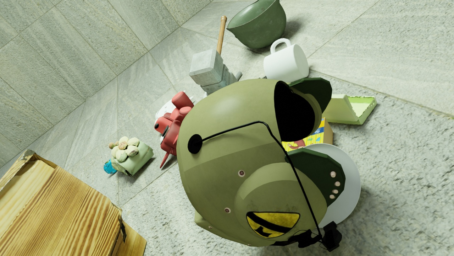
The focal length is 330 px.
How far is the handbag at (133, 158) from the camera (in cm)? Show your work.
Opposite edges: (111, 154), (153, 154)
Real size ≈ 13.8 cm
Apparent size = 153 - 111 = 42 px
Distance from the camera = focal length · real size / apparent size = 330 · 13.8 / 42 = 108.4 cm
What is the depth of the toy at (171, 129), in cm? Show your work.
Opposite edges: (186, 94), (160, 168)
Real size ≈ 23.5 cm
Apparent size = √((186 - 160)² + (168 - 94)²) = 78 px
Distance from the camera = focal length · real size / apparent size = 330 · 23.5 / 78 = 99.4 cm
